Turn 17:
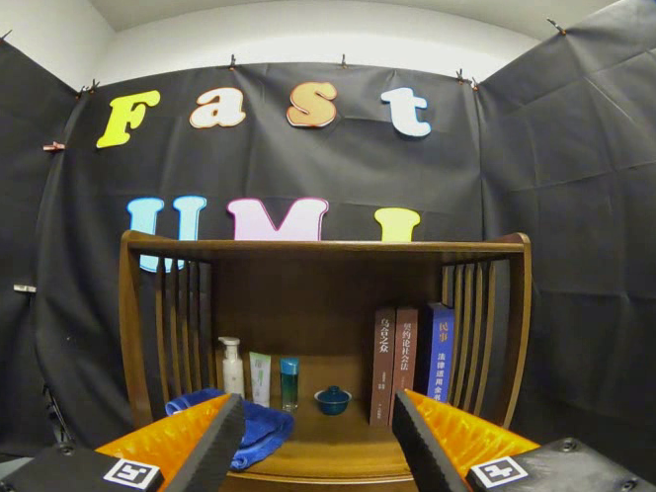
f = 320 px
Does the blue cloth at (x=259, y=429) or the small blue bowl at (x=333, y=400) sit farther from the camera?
small blue bowl

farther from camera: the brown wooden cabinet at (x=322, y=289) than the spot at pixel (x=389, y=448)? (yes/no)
Yes.

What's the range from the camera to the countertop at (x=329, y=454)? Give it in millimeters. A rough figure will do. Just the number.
414

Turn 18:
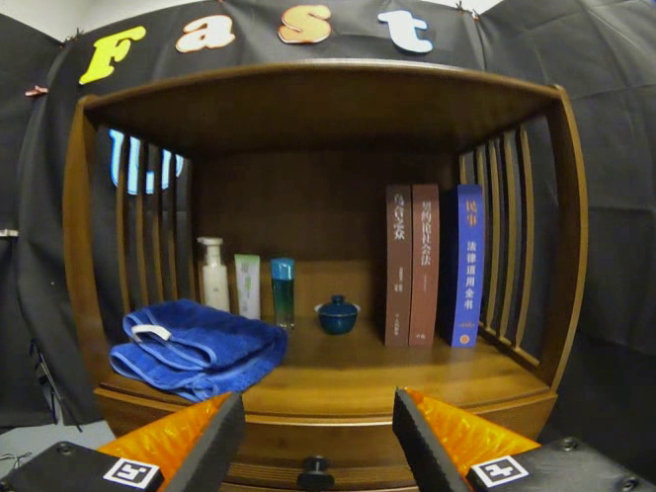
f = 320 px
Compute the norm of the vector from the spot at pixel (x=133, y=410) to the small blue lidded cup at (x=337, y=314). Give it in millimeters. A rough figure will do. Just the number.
337

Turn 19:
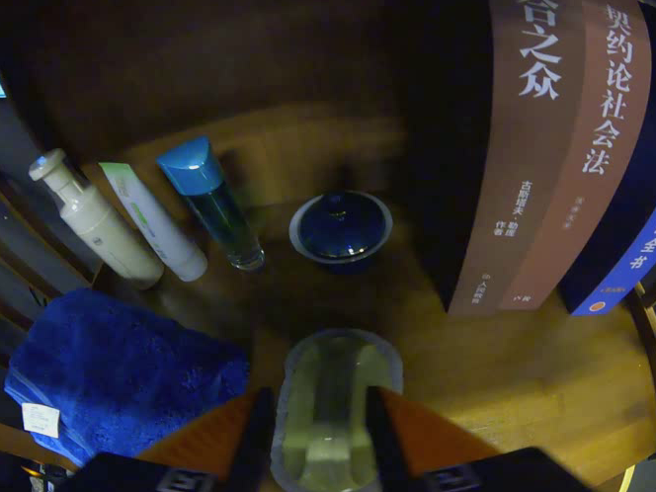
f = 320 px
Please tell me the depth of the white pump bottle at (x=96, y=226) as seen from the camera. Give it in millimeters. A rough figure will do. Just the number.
219

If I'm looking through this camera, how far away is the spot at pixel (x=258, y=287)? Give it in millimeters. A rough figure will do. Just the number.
263

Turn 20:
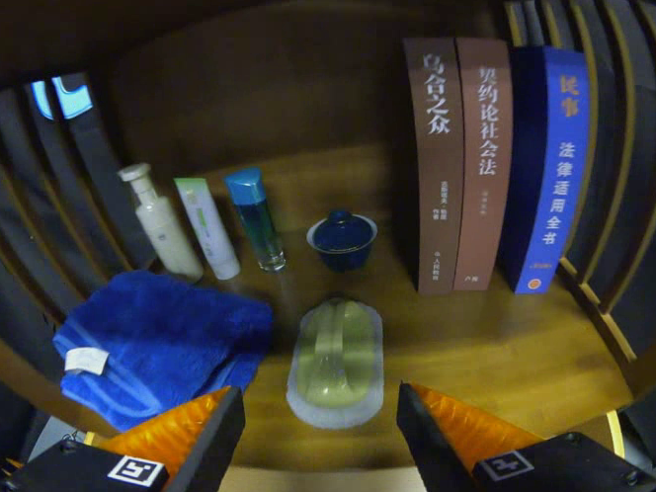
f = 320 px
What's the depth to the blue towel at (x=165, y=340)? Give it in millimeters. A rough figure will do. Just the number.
223

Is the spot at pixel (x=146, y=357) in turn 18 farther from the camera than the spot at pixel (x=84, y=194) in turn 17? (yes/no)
No.

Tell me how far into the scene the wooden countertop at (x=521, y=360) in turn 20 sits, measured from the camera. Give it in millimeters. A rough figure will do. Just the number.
220

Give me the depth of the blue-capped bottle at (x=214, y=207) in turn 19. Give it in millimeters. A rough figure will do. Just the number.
216

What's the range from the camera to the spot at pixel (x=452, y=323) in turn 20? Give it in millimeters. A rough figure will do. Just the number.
271

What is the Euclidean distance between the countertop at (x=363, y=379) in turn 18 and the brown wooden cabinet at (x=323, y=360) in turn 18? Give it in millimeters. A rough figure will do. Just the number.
78

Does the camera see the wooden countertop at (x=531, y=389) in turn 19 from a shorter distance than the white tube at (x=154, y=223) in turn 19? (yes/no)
Yes.

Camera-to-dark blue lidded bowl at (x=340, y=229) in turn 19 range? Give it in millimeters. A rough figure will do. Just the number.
224

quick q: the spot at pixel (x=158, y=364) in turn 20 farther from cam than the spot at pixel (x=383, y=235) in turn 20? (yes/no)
No.

